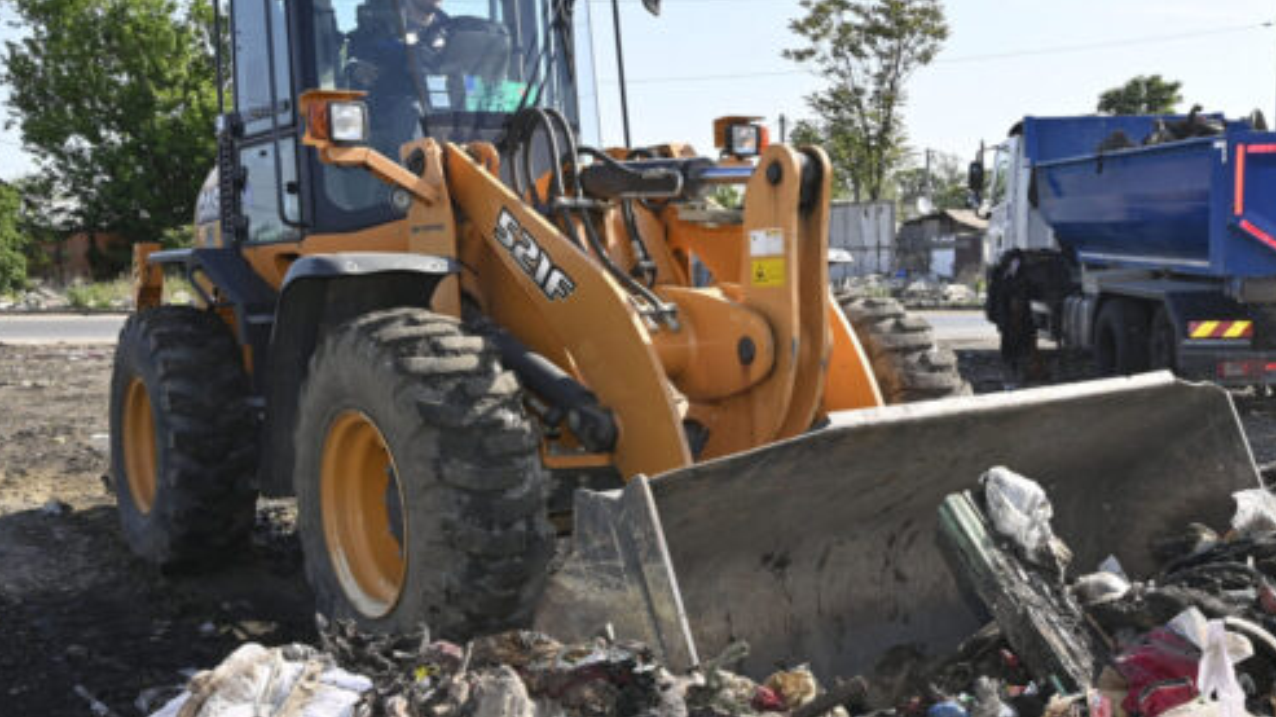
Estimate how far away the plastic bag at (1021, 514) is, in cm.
435.9
